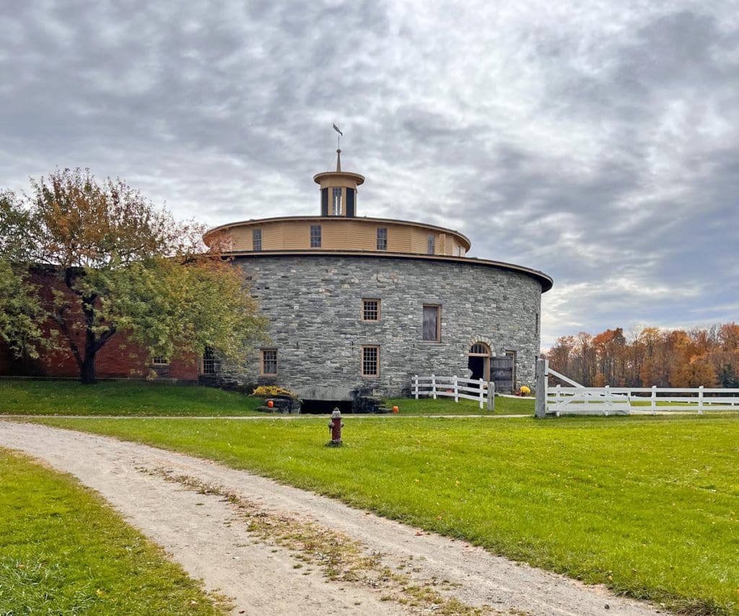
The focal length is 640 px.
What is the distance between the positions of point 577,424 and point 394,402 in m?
9.36

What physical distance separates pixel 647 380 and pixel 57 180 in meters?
68.2

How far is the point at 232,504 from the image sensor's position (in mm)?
9109

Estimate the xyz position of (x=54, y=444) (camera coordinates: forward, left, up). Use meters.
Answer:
(14.26, 6.99, -3.03)

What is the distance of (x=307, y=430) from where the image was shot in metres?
17.2

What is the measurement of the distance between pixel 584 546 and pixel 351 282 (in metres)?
23.2

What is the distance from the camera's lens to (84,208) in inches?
968

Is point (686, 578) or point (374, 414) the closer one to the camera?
point (686, 578)

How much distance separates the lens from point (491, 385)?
23.7 metres

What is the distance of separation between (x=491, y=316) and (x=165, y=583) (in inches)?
1054

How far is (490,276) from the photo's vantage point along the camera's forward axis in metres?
31.8

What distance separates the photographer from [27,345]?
77.4 feet

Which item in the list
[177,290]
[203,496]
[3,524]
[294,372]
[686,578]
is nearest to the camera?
[686,578]

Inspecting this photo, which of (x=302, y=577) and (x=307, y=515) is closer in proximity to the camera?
(x=302, y=577)

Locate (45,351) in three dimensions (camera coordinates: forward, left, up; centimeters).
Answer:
(2834, 1428, -191)

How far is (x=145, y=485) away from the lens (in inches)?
403

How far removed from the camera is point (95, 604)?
5.61 m

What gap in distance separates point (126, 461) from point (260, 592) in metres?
7.39

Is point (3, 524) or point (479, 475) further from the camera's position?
point (479, 475)

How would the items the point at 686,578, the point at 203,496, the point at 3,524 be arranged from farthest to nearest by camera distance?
1. the point at 203,496
2. the point at 3,524
3. the point at 686,578

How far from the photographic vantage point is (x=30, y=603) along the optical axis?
18.5 feet

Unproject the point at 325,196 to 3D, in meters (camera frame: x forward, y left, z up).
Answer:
(36.19, 2.50, 6.30)

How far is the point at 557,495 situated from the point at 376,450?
4.44 meters
